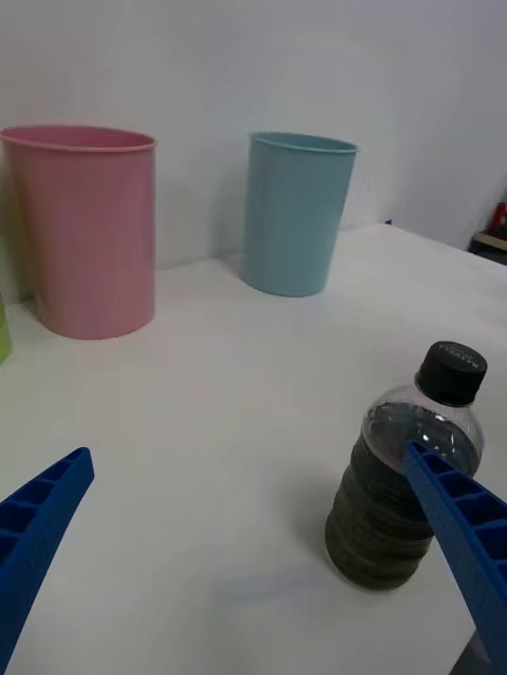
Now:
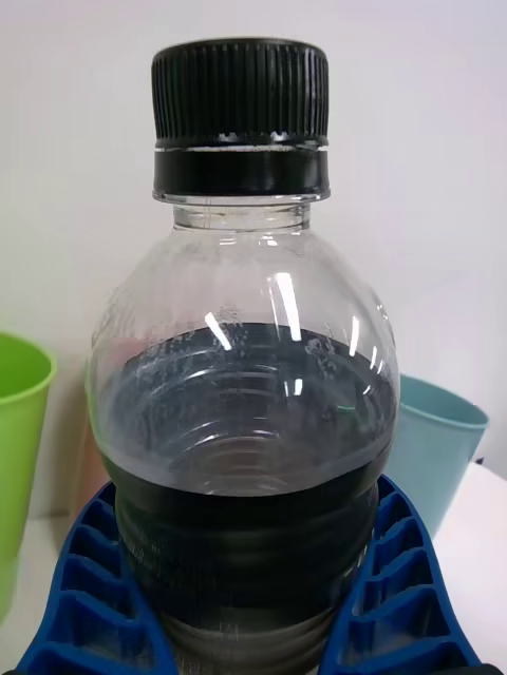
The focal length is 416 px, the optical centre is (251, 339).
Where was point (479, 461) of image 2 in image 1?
[387, 222]
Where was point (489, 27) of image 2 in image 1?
out of view
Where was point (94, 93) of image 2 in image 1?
out of view
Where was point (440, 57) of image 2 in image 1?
out of view
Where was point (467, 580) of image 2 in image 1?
[361, 288]
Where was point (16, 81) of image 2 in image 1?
out of view
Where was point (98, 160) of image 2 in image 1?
out of view
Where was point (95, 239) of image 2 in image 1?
out of view
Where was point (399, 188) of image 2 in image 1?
out of view
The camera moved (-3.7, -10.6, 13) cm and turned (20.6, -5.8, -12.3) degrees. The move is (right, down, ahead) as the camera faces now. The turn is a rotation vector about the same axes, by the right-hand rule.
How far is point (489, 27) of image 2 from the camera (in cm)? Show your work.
Same point in image 1: out of view, so can't triangulate
Depth ≈ 51.4 cm
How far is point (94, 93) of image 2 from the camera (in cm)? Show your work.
Same point in image 1: out of view, so can't triangulate
Depth ≈ 35.8 cm
